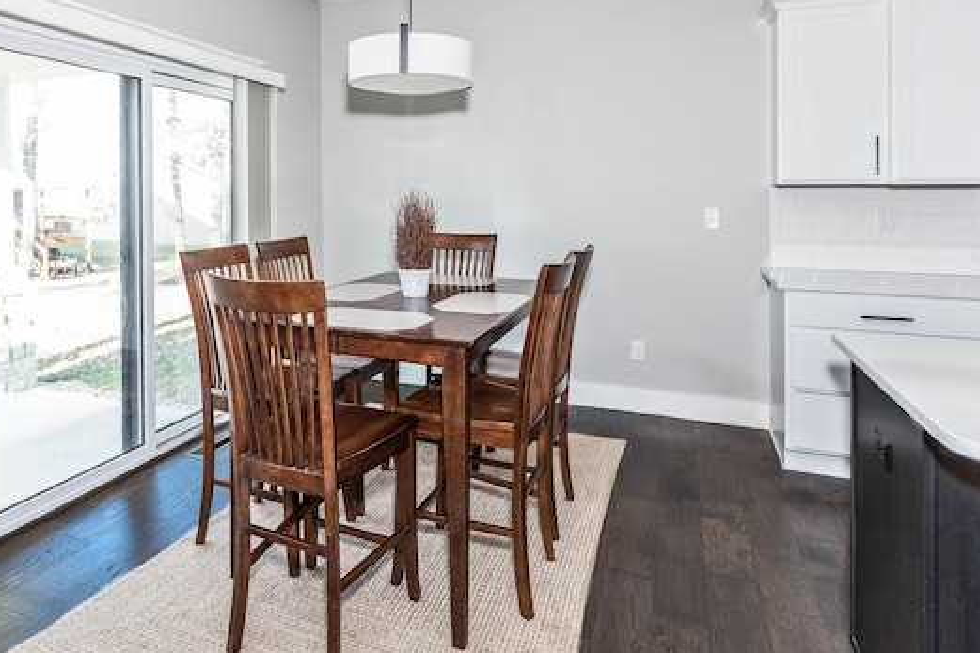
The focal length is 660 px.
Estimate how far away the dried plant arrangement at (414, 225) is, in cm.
281.2
